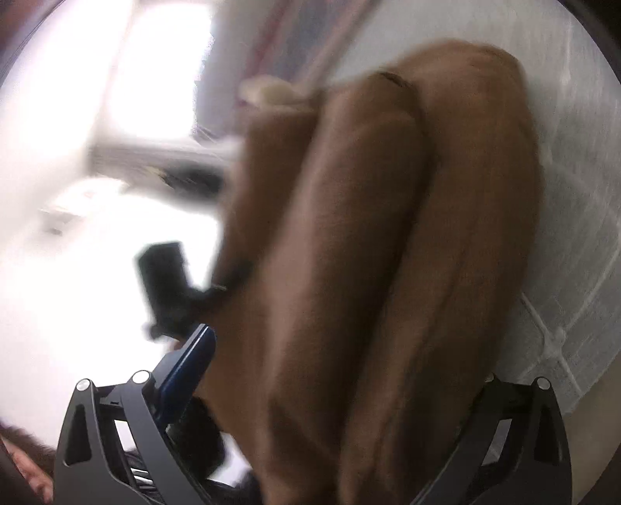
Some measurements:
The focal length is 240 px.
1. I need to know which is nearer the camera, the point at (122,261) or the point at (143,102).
the point at (122,261)
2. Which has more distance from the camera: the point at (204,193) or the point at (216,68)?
the point at (204,193)
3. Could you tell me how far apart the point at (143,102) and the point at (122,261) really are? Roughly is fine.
about 6 ft
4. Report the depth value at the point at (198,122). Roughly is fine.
about 2 ft
